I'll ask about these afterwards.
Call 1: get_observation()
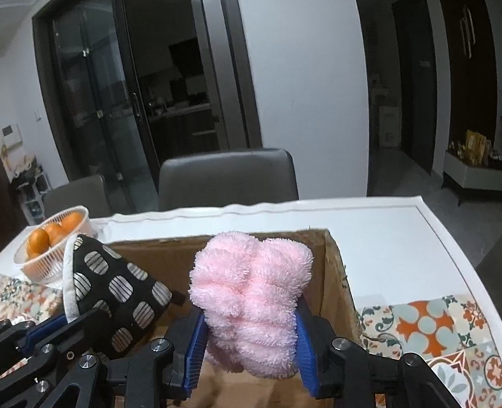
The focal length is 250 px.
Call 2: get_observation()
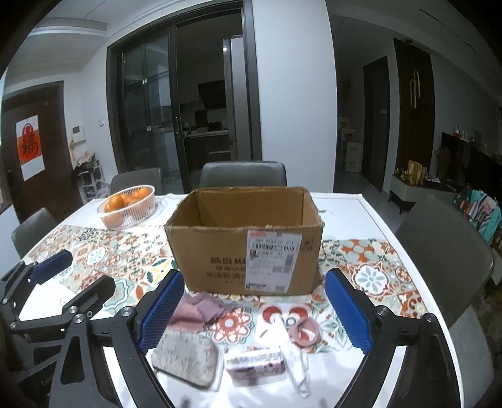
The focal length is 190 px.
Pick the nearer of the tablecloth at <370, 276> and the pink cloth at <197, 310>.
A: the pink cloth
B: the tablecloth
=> A
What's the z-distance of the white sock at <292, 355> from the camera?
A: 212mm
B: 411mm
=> A
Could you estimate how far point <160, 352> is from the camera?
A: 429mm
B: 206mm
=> B
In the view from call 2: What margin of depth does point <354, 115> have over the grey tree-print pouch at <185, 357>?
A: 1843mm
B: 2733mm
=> B
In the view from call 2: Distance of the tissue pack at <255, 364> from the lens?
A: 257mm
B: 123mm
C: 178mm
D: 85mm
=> C
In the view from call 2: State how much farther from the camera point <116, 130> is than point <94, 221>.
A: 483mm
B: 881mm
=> B
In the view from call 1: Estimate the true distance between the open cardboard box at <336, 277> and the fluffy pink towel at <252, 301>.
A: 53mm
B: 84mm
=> B
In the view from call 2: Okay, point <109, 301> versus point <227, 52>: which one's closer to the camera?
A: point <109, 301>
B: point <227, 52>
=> A
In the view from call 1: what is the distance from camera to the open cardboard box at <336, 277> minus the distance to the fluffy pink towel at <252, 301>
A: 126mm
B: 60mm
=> B
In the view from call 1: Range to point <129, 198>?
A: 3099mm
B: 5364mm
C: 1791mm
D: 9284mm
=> C
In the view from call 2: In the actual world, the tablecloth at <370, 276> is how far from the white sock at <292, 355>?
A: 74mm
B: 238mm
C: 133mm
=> B
